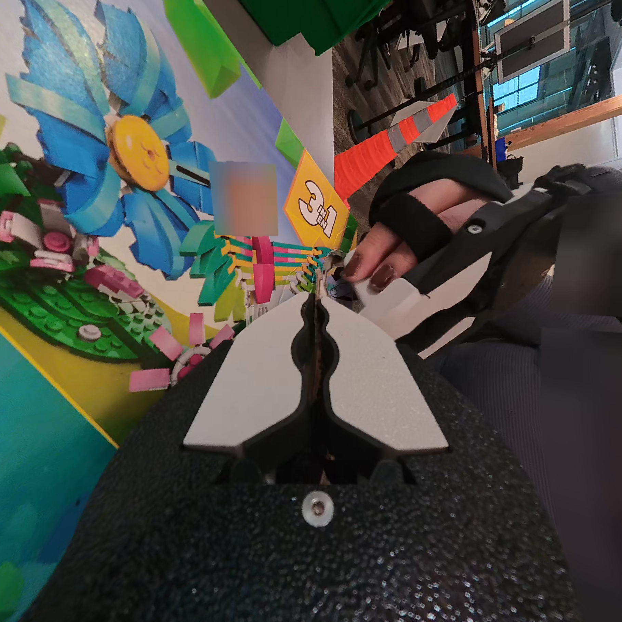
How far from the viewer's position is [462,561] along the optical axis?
42mm

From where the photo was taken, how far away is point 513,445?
278 millimetres

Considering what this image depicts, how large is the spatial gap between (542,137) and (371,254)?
5.376 metres

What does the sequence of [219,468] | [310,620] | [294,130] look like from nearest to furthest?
[310,620]
[219,468]
[294,130]

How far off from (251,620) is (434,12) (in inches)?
104.93

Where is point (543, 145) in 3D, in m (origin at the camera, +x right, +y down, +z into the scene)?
(3.667, -2.597, 4.332)

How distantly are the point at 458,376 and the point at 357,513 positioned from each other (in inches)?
14.08

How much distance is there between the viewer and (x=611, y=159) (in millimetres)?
4123

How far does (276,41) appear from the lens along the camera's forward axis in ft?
0.681

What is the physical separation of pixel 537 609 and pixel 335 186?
1.582m

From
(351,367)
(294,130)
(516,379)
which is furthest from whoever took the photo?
(516,379)

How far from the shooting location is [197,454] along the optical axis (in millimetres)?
62

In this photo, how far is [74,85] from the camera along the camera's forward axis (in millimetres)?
74

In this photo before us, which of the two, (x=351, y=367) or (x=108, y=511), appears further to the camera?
(x=351, y=367)

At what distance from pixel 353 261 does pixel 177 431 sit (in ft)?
0.397

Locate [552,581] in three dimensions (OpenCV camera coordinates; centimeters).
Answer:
(3.9, 4.3, 4.2)

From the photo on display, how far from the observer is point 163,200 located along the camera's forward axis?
0.093 metres

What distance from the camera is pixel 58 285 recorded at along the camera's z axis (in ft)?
0.227

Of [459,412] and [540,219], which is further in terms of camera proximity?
[540,219]

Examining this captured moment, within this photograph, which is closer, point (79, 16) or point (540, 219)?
point (79, 16)

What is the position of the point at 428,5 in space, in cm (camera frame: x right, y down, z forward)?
(69.6, -178.9, 164.3)

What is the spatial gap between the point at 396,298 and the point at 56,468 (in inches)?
4.99

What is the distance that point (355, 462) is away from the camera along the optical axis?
7.1cm
